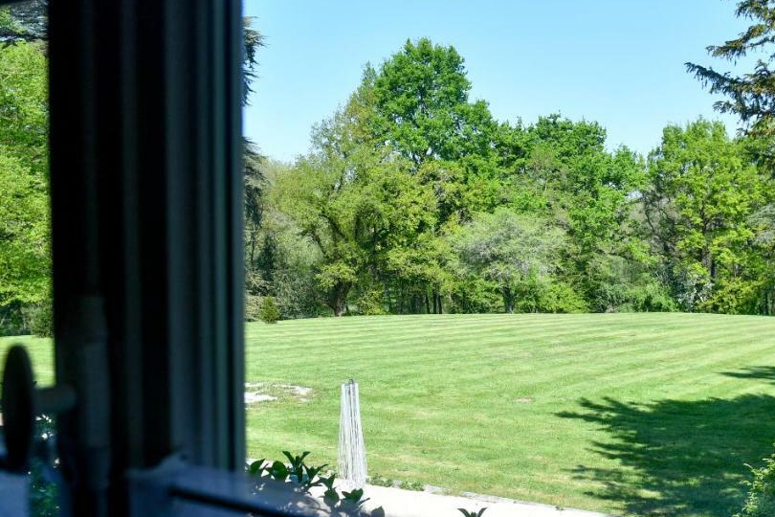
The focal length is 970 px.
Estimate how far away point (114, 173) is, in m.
0.793
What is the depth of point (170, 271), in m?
0.804
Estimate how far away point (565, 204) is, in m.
1.011
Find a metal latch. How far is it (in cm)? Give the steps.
Pixel: (26, 405)
Endpoints: (21, 470), (26, 349)
Size in the image = sqrt((26 - 21)**2 + (470 - 349)**2) = 121 px
Physical size ~ 10.0 cm
Depth = focal length * physical size / size in the image = 970 * 10.0 / 121 = 80.2 cm
